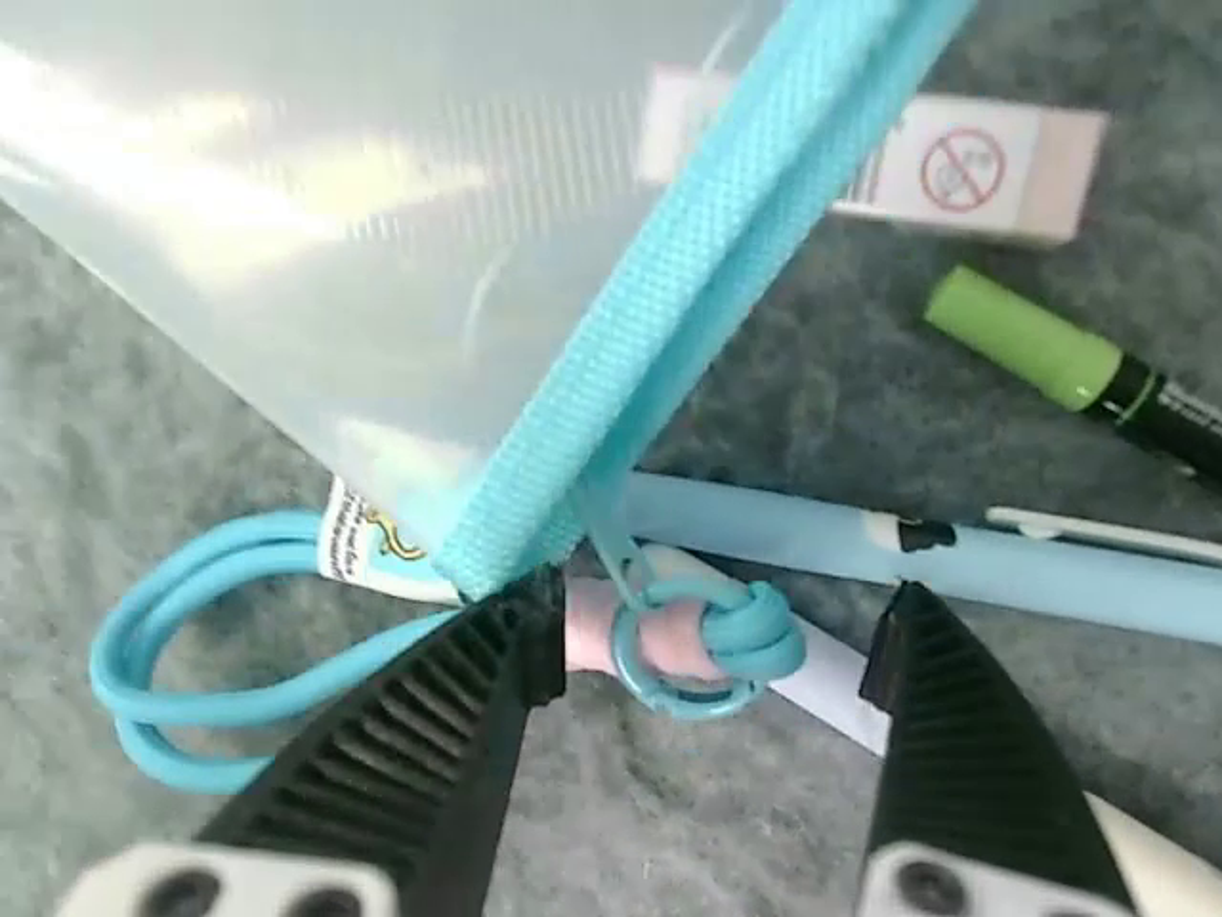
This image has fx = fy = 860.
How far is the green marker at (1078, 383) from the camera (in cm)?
11.5
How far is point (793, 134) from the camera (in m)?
0.108
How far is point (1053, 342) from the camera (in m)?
0.124
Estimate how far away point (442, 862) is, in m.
0.083
